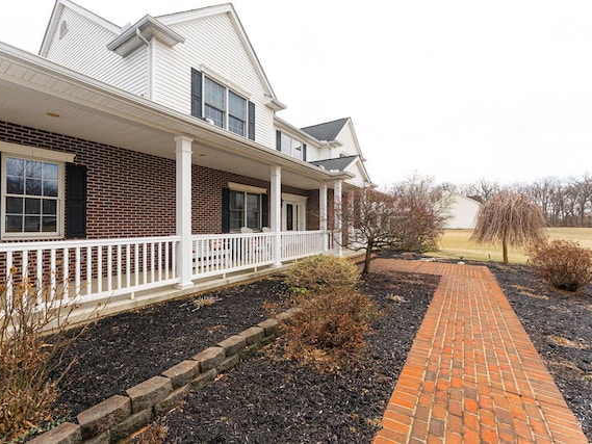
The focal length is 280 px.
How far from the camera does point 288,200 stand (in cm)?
1233

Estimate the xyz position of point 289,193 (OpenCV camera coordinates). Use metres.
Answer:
(-0.32, -1.24, 12.15)

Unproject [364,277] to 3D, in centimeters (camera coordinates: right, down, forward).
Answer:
(195, 159, 803)

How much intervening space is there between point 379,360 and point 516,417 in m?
1.22

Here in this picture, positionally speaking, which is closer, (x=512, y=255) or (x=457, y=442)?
(x=457, y=442)

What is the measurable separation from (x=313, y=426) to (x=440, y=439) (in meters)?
0.93

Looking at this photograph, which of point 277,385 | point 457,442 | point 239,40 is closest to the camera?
point 457,442

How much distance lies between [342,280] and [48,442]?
477cm

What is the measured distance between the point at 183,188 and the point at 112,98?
1.82 meters

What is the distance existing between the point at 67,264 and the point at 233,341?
278 centimetres

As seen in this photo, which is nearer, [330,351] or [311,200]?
[330,351]

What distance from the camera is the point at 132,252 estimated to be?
6.97 m

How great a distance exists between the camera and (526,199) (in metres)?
11.1

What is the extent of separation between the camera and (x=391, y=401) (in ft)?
8.17

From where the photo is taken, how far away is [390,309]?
5125mm

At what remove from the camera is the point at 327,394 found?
2530 millimetres

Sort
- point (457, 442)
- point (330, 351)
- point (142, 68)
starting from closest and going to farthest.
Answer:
point (457, 442)
point (330, 351)
point (142, 68)

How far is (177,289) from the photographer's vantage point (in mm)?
5153

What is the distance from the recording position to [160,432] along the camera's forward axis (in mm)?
1981

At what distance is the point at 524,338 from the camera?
407 centimetres

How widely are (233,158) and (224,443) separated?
6222 millimetres

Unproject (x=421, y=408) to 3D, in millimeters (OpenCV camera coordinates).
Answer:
(1080, 1610, 2434)

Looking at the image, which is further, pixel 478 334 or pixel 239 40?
pixel 239 40
